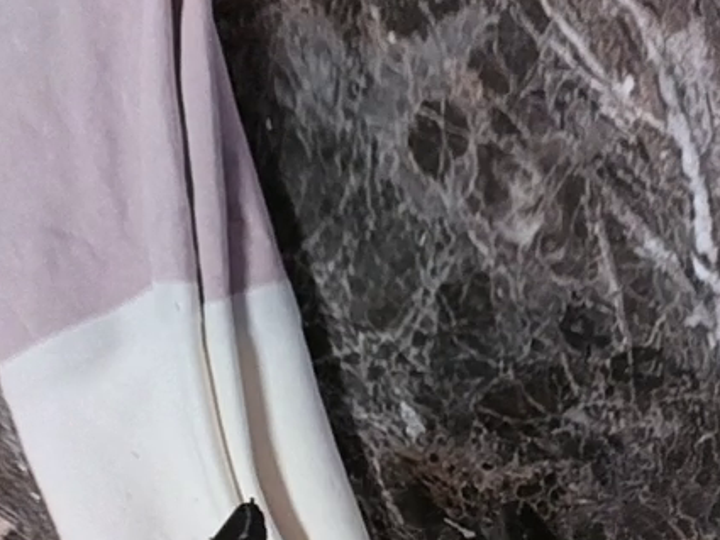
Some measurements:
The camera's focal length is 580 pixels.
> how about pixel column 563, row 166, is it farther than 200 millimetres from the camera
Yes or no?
no
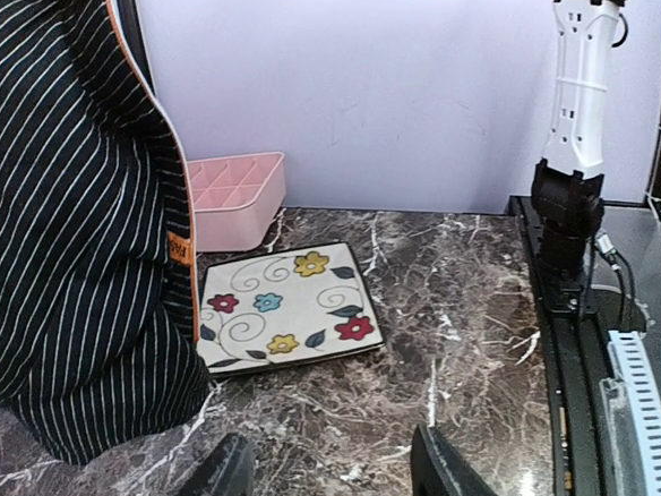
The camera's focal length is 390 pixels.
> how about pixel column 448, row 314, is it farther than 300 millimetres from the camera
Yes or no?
yes
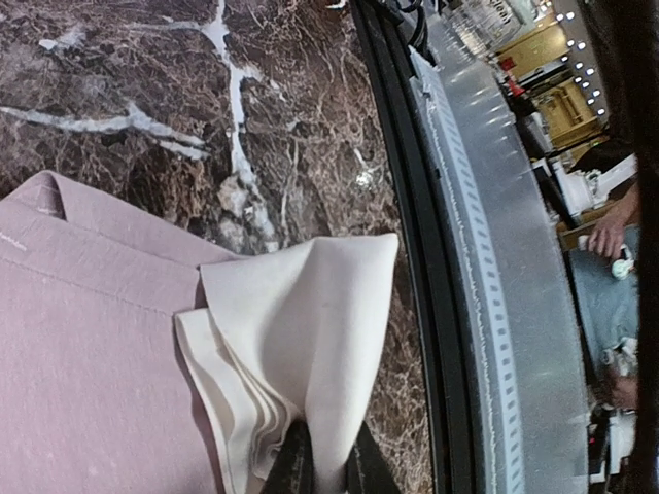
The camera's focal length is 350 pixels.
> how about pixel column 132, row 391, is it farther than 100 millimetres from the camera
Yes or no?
no
